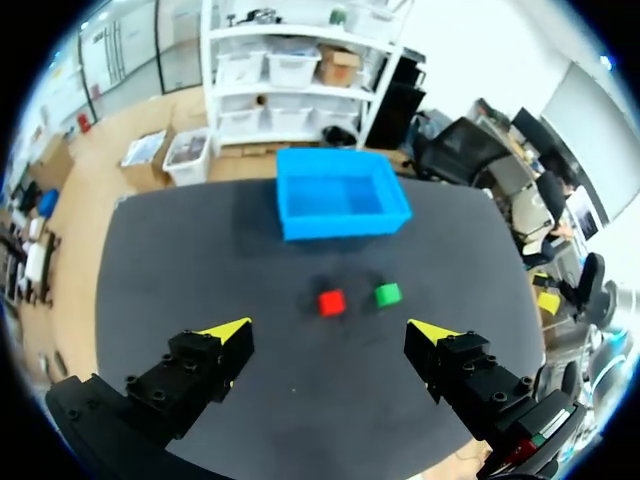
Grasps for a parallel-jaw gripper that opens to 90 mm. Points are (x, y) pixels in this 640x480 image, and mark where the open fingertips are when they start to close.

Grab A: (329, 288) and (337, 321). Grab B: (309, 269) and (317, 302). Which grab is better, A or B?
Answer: A

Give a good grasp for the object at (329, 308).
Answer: [[313, 308], [345, 302]]

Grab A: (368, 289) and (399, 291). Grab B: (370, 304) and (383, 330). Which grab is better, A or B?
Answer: A

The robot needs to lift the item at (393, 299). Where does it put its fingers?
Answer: [[381, 283], [393, 308]]

